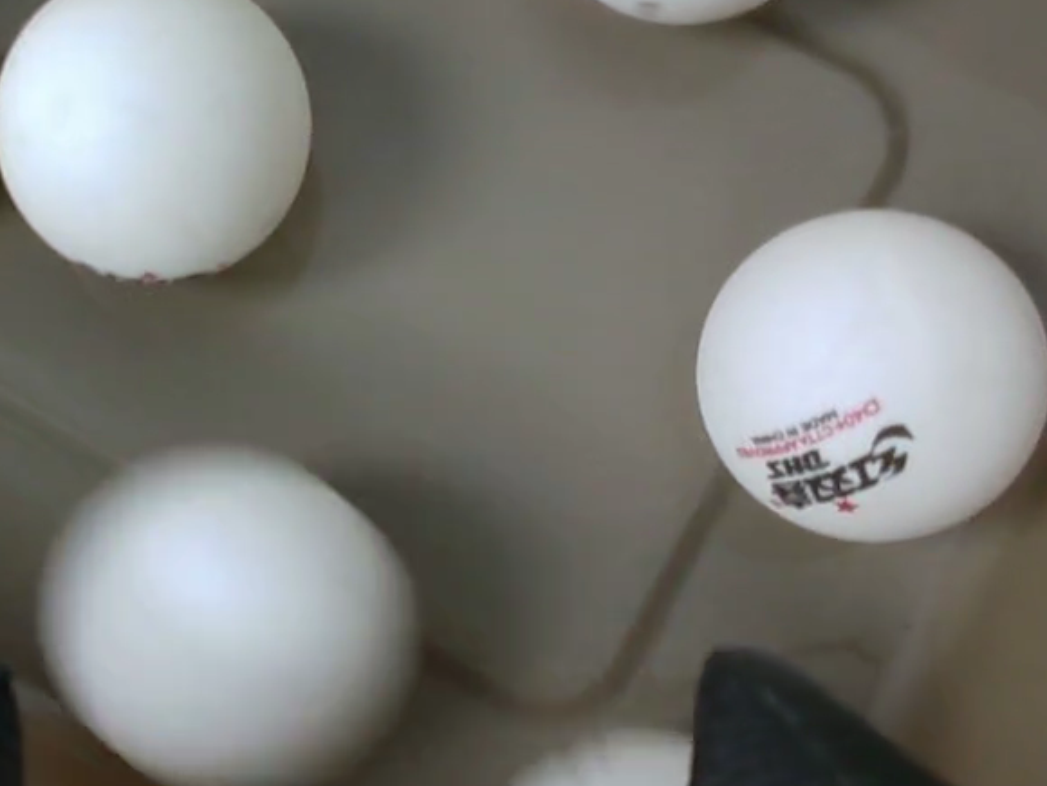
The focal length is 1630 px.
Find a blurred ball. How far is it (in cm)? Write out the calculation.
Position in the image: (224, 622)
Endpoints: (85, 499), (368, 745)
Apparent size = sqrt((368 - 85)^2 + (745 - 499)^2) = 375 px
Physical size ≈ 4.4 cm
Distance = focal length * physical size / apparent size = 1630 * 4.4 / 375 = 19.1 cm
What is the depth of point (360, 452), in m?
0.221
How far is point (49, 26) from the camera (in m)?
0.195
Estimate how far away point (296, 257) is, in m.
0.225
